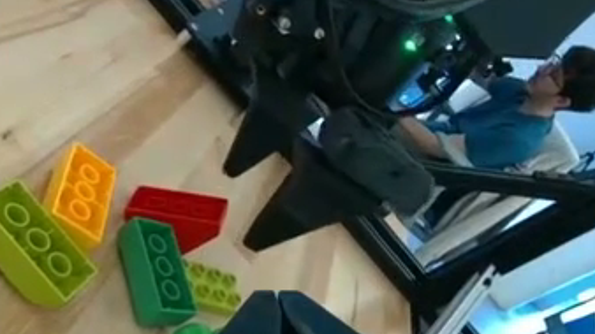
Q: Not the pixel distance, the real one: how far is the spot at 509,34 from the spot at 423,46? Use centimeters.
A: Estimated: 6 cm.
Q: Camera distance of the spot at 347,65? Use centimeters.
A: The spot at 347,65 sits about 30 cm away.
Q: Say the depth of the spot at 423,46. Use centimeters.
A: Close to 29 cm.
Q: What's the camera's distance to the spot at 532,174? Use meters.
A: 0.63 m from the camera.
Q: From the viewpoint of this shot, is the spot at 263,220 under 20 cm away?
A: no
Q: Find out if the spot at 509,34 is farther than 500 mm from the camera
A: no
